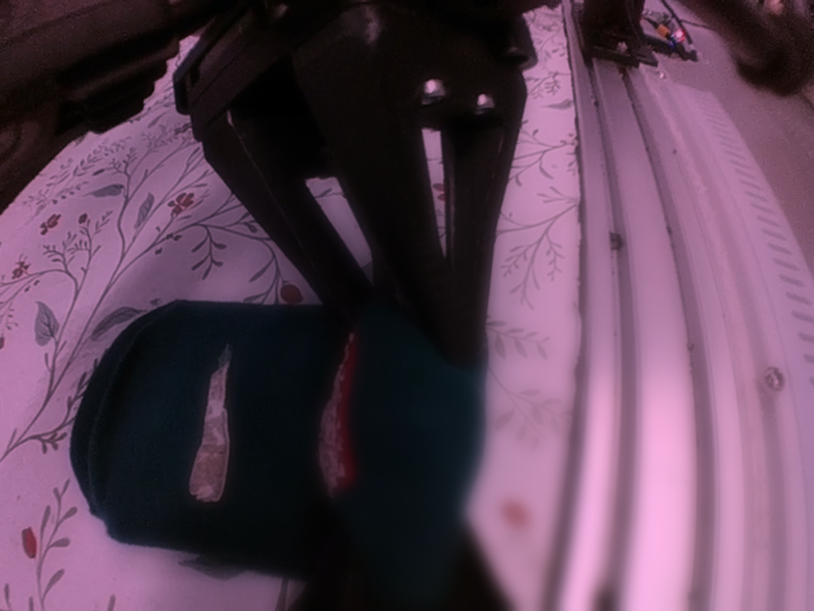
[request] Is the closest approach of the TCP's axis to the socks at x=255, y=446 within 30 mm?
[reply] No
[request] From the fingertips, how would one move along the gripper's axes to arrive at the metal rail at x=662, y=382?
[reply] 86 mm to the right / 8 mm up / 39 mm forward
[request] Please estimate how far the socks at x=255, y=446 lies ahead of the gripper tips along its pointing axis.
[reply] 19 mm
